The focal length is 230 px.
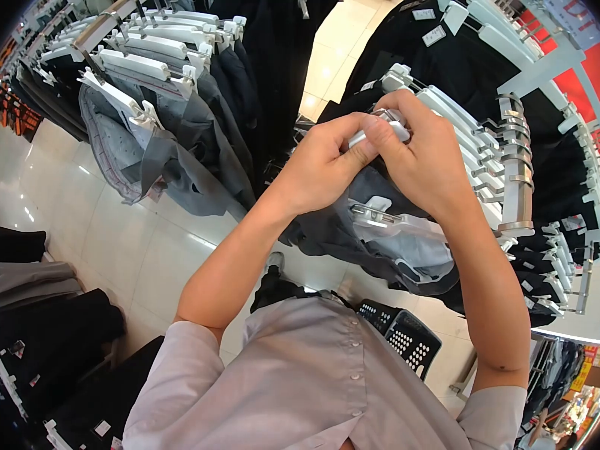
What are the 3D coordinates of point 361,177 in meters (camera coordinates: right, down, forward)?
(0.059, -0.046, 0.216)

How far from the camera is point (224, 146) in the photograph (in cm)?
37.0

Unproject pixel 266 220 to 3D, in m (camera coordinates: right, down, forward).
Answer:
(-0.031, -0.004, 0.213)

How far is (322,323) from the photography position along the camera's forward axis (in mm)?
363

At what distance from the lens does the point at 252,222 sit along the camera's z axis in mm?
217

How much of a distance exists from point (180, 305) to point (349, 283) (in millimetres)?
1254

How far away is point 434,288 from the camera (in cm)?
38.0

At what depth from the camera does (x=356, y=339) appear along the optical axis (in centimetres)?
32.4

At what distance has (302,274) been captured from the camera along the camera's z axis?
1501 mm

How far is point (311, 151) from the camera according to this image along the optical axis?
0.19 metres

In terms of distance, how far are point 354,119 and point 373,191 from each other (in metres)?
0.07

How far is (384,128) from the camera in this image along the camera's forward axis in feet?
0.53

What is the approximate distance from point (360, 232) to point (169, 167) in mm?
369

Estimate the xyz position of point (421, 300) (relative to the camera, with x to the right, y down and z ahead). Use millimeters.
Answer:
(874, 548, 1432)

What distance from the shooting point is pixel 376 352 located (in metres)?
0.29
